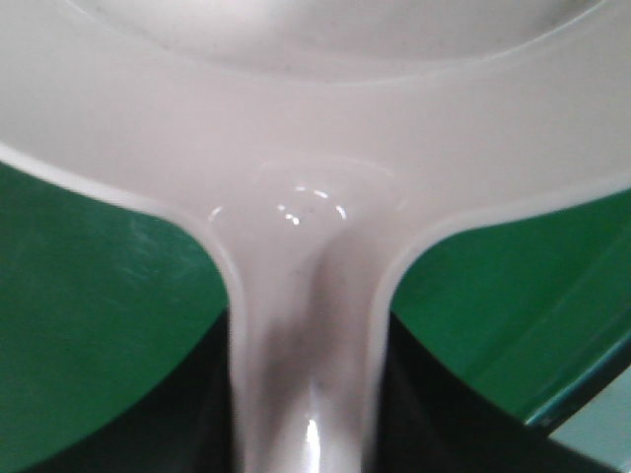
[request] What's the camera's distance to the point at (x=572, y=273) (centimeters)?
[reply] about 17.8 cm
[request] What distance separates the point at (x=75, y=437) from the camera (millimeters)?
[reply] about 249 mm
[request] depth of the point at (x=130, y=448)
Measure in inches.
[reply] about 2.5 in
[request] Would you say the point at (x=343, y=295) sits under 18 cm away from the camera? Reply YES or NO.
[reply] YES
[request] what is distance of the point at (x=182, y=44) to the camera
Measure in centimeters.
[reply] about 12.3 cm
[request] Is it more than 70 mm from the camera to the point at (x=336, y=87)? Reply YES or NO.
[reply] YES
